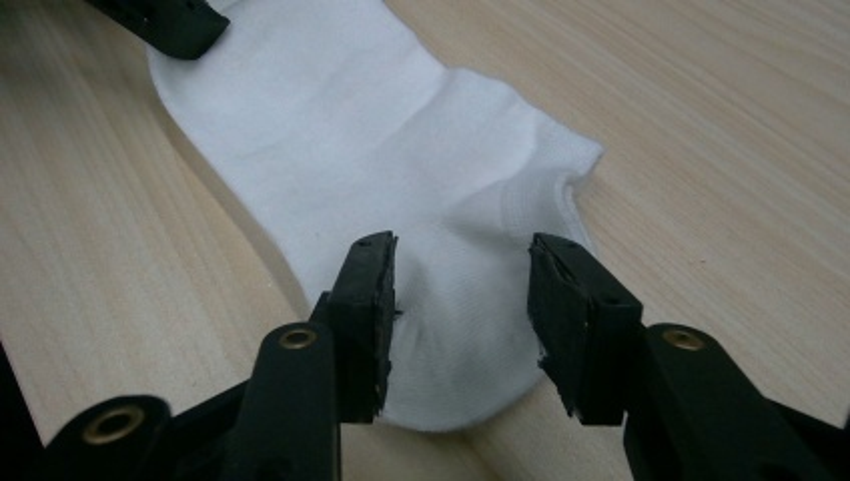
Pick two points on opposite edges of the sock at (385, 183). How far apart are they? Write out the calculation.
True size ≈ 8.2 cm
Edge pixels: (283, 256), (516, 92)
Size in the image = √((516 − 283)² + (256 − 92)²) = 285 px
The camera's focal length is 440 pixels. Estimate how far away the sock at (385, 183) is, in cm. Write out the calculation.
Depth = focal length × true size ÷ size in the image = 440 × 8.2 ÷ 285 = 12.7 cm
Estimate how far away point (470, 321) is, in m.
0.096
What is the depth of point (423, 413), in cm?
9.3
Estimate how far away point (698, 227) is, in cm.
13.2
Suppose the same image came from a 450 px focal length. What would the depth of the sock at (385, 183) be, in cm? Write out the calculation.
Depth = focal length × true size ÷ size in the image = 450 × 8.2 ÷ 285 = 12.9 cm
